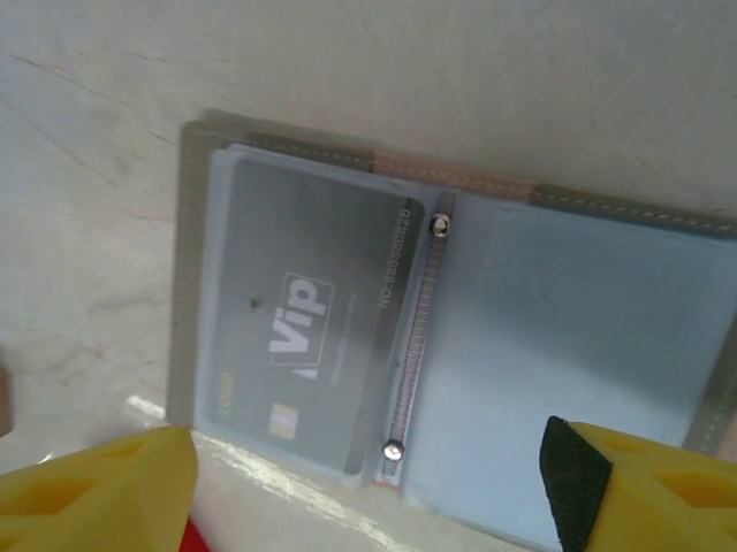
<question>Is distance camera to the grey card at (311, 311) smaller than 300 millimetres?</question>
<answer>Yes</answer>
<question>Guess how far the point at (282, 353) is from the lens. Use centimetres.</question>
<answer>13 centimetres</answer>
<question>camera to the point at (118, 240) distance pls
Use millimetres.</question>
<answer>158 millimetres</answer>
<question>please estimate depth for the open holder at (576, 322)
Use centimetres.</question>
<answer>12 centimetres</answer>
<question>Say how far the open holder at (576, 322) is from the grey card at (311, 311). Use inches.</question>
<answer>3 inches</answer>
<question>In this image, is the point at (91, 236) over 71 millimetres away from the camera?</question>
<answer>Yes</answer>
